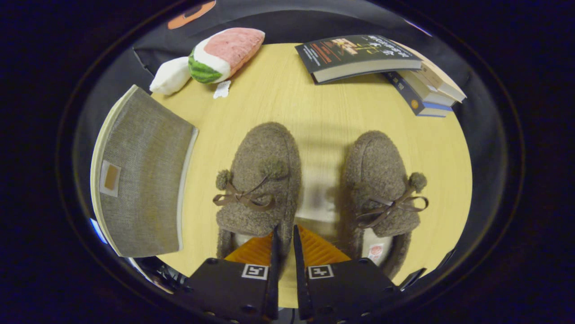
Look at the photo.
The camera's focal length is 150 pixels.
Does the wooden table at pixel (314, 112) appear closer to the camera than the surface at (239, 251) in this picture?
no
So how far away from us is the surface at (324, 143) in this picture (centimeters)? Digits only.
20.5
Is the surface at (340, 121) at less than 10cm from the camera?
no
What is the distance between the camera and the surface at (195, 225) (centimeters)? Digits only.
18.0
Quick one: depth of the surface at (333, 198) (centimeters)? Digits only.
18.0
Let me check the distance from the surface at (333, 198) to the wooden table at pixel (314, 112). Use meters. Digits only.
0.156
